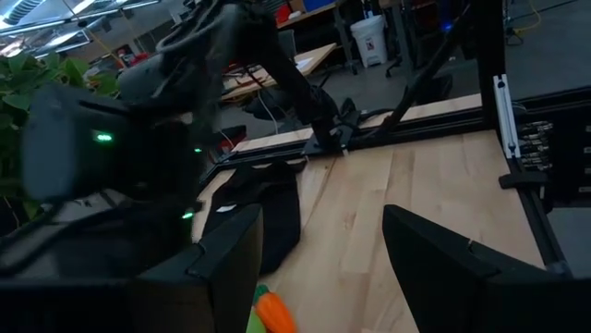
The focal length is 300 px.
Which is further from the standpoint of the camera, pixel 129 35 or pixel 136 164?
pixel 129 35

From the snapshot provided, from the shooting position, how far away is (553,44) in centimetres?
313.5

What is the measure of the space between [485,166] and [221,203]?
584 mm

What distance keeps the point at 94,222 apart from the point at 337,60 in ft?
19.207

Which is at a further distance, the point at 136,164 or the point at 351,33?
the point at 351,33

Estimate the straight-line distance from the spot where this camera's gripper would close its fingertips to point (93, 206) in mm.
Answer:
195

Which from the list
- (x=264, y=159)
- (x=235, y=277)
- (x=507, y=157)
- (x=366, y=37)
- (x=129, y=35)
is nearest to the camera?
(x=235, y=277)

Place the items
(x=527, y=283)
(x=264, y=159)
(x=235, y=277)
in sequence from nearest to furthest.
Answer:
(x=527, y=283) < (x=235, y=277) < (x=264, y=159)

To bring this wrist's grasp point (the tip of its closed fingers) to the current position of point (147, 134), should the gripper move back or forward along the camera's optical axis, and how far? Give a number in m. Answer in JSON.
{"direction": "forward", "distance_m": 0.128}

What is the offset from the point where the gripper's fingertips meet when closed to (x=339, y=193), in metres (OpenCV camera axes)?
(0.076, 0.030, 0.510)

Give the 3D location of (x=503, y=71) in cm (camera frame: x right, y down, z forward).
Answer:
(38.7, -18.4, 55.5)

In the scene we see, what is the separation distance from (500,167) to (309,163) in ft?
1.372

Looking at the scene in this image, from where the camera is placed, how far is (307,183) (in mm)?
702

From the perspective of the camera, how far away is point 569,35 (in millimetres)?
3210

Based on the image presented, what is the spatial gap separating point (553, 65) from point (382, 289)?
347.0cm

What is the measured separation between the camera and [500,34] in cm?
51.9

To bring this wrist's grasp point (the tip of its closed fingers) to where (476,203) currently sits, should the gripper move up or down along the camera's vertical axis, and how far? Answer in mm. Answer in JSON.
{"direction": "down", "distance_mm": 33}

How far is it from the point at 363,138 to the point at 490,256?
68.9cm

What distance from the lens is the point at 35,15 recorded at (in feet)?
12.432

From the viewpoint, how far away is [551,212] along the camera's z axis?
18.74 inches

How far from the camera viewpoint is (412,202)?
51.9cm

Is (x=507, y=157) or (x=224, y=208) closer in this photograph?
(x=507, y=157)

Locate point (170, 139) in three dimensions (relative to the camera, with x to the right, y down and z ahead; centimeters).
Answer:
(-10.9, -2.6, 25.6)

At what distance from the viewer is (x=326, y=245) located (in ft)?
1.659

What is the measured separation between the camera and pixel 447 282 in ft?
0.225

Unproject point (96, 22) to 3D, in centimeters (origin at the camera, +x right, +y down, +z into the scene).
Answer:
(-285.6, -208.7, 419.4)

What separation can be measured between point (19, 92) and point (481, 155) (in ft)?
2.268
